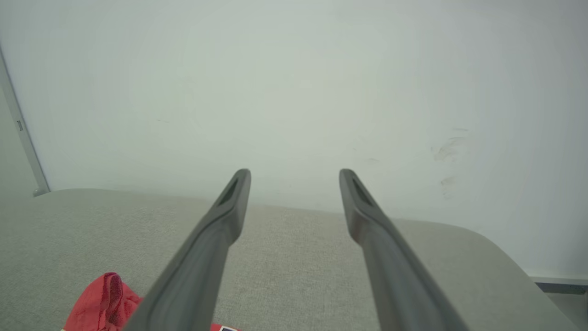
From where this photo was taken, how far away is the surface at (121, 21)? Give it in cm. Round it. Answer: 63 cm
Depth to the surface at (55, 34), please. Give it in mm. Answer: 683 mm
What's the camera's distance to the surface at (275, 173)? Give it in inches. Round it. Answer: 27 in
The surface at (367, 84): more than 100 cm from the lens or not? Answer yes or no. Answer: no
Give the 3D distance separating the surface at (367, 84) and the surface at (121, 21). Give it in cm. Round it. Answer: 73 cm
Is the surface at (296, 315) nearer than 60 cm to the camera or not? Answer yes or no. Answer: yes
